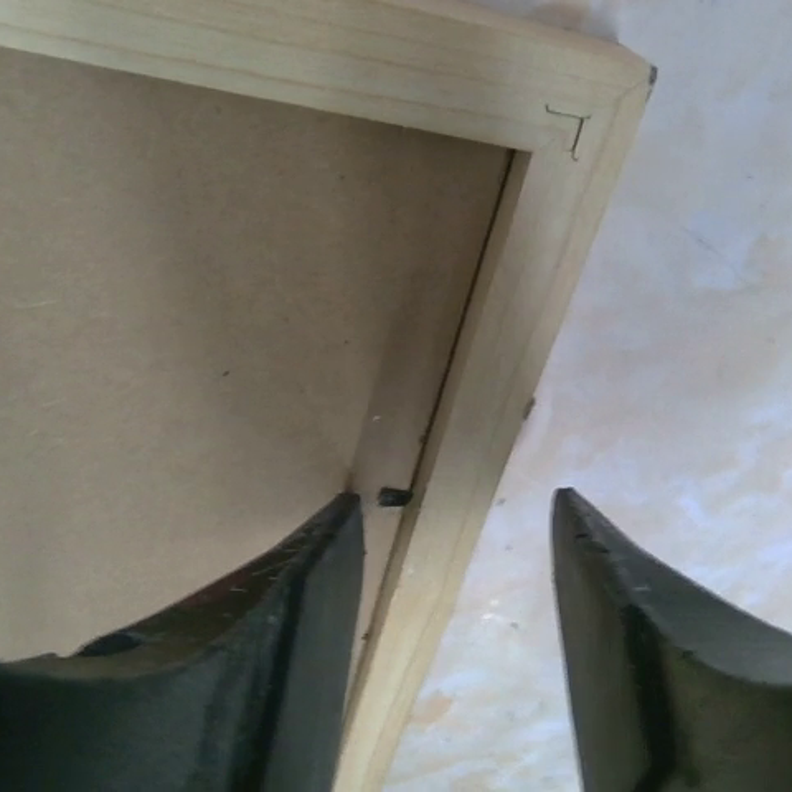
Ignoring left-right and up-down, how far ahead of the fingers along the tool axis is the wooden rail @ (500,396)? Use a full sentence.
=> The wooden rail @ (500,396) lies ahead of the gripper tips, along the gripper axis, by 0.5 inches.
